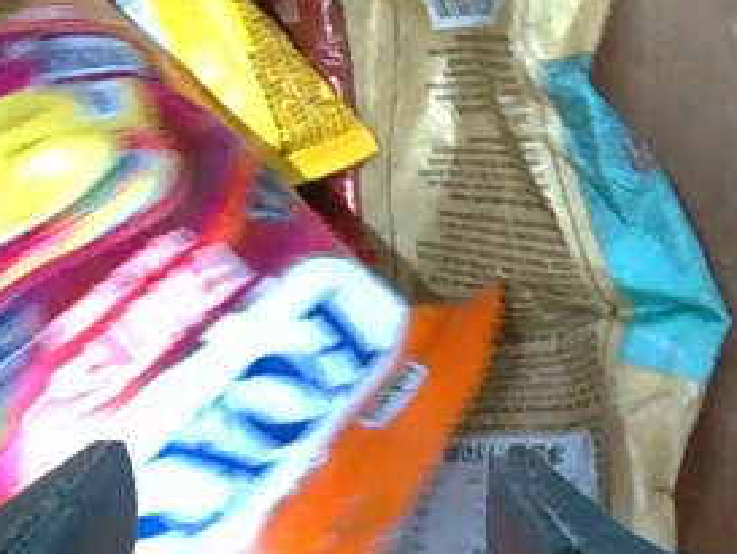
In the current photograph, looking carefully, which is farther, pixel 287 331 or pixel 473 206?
pixel 473 206

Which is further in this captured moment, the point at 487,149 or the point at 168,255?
the point at 487,149

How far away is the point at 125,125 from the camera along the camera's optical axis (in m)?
0.228

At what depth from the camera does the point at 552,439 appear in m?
0.252

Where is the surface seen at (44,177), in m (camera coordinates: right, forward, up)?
(-0.065, 0.214, 0.020)

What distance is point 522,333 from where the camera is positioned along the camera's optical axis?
26.6cm

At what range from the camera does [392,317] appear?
0.241m

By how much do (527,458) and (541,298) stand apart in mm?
122

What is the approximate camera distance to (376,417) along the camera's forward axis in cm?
22.8

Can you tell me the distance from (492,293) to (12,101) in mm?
117

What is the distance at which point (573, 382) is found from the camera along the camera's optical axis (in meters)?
0.251

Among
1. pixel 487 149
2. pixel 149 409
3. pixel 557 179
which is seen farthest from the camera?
pixel 487 149

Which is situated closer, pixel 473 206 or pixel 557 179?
pixel 557 179

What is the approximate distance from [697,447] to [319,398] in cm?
10.6

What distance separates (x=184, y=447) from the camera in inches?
8.13

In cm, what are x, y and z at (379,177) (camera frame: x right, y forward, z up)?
(0.3, 28.6, 2.6)

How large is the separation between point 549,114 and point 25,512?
14.9cm

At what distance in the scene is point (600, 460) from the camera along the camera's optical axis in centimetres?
23.8

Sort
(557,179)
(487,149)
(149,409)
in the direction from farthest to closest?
1. (487,149)
2. (557,179)
3. (149,409)

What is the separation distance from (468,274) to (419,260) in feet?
0.067

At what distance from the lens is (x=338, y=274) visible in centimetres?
23.5

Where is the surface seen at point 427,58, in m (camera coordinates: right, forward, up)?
(0.015, 0.273, 0.055)
